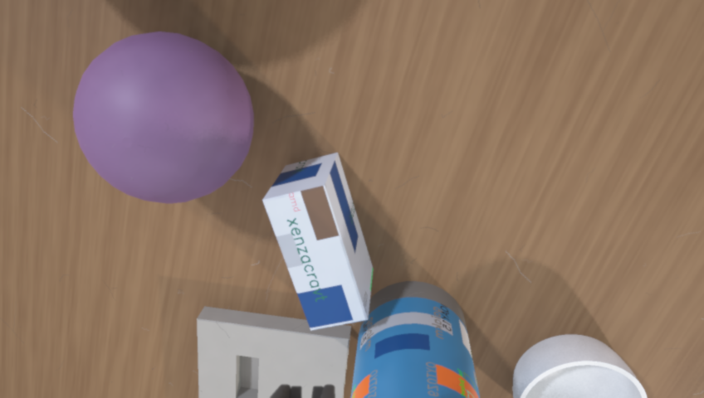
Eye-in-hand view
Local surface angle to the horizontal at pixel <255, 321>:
90°
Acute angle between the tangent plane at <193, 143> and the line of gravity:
53°
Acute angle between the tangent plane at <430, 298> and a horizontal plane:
89°
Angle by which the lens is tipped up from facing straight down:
23°
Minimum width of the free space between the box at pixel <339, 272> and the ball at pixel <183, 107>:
1.5 centimeters
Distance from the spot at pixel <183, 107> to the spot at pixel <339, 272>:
8.8 centimeters
